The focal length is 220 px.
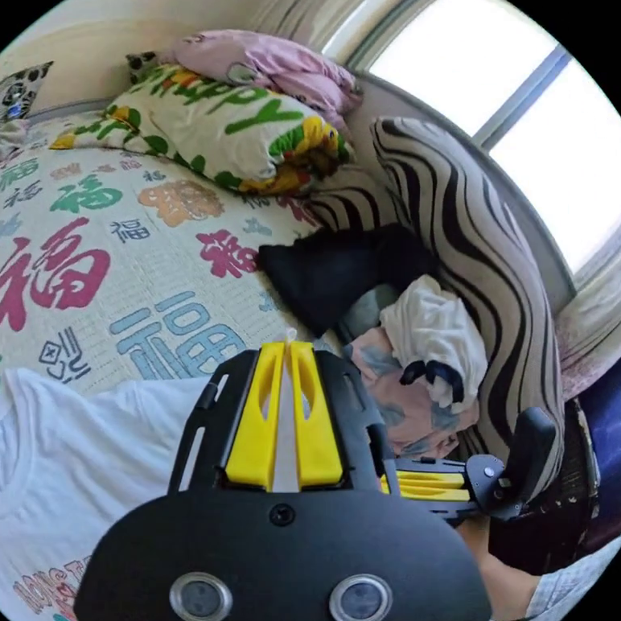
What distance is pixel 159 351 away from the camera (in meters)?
0.21

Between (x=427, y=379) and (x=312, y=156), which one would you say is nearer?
(x=427, y=379)

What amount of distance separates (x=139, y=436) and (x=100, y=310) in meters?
0.15

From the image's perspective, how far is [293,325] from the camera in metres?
0.34

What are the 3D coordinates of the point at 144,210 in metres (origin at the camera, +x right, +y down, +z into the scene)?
(-0.292, -0.191, 0.316)

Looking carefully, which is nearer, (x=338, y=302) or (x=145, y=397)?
(x=145, y=397)

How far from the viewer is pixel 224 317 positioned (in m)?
0.28

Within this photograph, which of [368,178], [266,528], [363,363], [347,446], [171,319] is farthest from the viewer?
[368,178]

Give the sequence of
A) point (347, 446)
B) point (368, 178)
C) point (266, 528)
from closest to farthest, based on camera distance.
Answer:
point (266, 528)
point (347, 446)
point (368, 178)

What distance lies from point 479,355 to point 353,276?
24.1cm

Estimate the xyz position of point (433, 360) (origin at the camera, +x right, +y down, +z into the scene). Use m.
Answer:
(0.152, 0.058, 0.251)

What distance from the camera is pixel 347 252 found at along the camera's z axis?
0.43 meters

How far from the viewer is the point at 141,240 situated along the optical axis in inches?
10.93

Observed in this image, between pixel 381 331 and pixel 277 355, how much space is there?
0.904 feet

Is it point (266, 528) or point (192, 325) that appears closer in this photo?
point (266, 528)

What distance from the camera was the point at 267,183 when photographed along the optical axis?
19.31 inches

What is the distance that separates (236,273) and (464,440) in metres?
0.53

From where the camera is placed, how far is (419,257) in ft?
1.28

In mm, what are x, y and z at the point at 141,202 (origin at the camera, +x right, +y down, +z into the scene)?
(-311, -216, 324)

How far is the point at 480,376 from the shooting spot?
10.66 inches

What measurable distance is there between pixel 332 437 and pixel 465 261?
1.352 ft

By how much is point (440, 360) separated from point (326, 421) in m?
0.24

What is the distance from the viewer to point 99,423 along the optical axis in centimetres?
13.1
